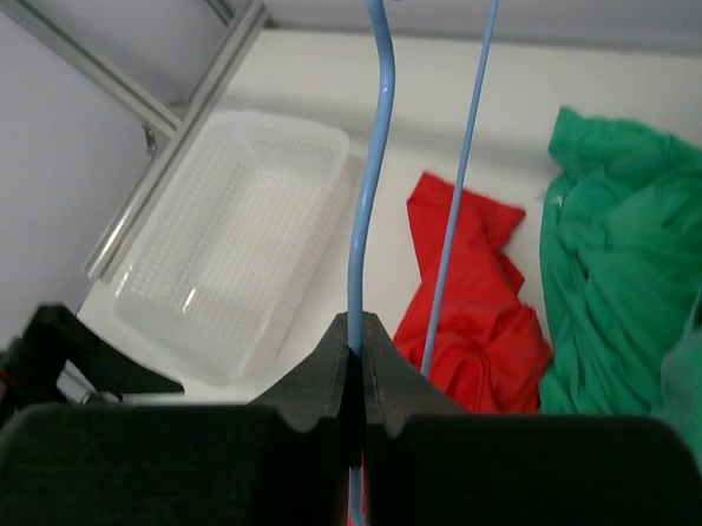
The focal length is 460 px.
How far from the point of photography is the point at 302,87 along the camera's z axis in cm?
79.6

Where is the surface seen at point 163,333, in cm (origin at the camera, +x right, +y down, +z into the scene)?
(-25.5, 9.6, 62.7)

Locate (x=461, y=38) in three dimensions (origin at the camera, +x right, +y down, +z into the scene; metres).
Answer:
(0.171, -0.346, 0.706)

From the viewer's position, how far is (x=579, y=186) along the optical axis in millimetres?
496

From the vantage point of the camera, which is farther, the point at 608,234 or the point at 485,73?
the point at 485,73

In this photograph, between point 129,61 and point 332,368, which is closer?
point 332,368

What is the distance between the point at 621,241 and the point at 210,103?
0.730 m

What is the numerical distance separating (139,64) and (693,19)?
840 mm

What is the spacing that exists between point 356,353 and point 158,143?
32.02 inches

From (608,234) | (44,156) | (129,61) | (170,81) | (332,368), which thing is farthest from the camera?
(170,81)

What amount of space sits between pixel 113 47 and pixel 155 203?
267mm

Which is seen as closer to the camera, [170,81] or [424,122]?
[424,122]

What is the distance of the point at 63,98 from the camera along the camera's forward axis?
73.6 centimetres

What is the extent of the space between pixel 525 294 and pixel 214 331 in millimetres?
429

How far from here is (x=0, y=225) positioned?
72.3cm

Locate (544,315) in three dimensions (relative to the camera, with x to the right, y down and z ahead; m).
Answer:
(0.216, 0.059, 0.506)

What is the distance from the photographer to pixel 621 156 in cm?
49.7

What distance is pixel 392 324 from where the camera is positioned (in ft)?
1.880

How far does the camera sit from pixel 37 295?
0.804 metres

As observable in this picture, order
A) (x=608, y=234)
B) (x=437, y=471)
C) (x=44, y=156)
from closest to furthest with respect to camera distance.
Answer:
(x=437, y=471) < (x=608, y=234) < (x=44, y=156)

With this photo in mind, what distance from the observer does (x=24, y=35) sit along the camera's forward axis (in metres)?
0.670

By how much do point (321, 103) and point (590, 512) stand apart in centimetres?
78.9

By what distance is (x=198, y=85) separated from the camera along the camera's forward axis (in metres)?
0.853
